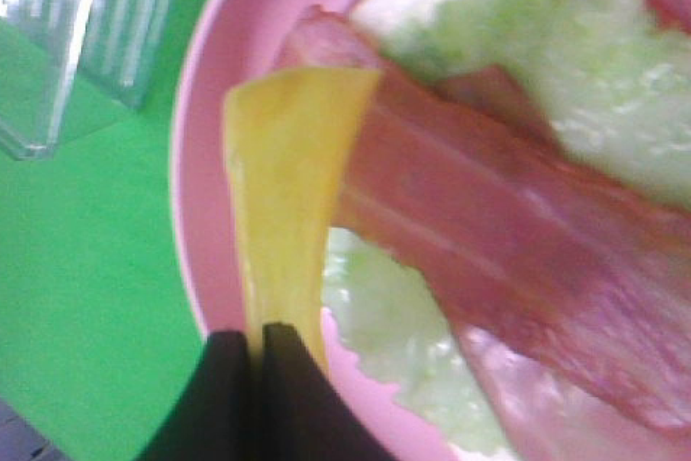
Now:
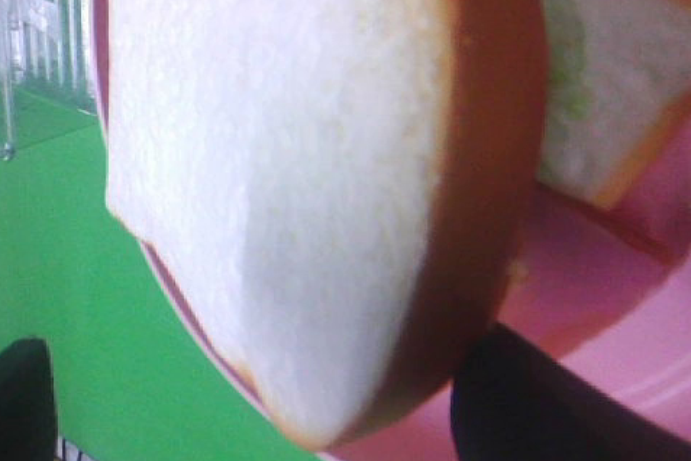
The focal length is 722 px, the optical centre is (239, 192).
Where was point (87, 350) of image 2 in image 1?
[49, 323]
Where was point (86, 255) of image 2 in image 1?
[71, 236]
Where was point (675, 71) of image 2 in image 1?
out of view
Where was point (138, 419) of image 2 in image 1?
[100, 405]
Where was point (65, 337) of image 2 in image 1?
[21, 302]
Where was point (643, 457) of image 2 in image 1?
on the gripper
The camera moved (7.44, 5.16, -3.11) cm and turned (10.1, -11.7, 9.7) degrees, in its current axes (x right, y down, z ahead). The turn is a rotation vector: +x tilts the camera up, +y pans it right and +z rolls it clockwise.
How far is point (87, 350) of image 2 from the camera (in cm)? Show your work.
In image 1: (49, 323)
Lens distortion: small
With the camera's turn undone = (49, 323) rotated by (-10.1, 11.7, -9.7) degrees = (231, 473)
Shift in x = 231 - 87 = 144 px
Pixels from centre = 231 - 239 = -8 px
Depth = (focal length × move right - pixels from centre × move ahead) / shift = (722 × 7.44 - (-8) × (-3.11)) / 144 = (5371.68 - 24.88) / 144 = 5346.8 / 144 = 37.1 cm
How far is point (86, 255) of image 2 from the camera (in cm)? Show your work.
In image 1: (71, 236)
Lens distortion: small
With the camera's turn undone = (71, 236) rotated by (-10.1, 11.7, -9.7) degrees = (239, 379)
Shift in x = 239 - 86 = 153 px
Pixels from centre = 239 - 239 = 0 px
Depth = (focal length × move right - pixels from centre × move ahead) / shift = (722 × 7.44 - 0 × (-3.11)) / 153 = (5371.68 - 0) / 153 = 5371.68 / 153 = 35.1 cm
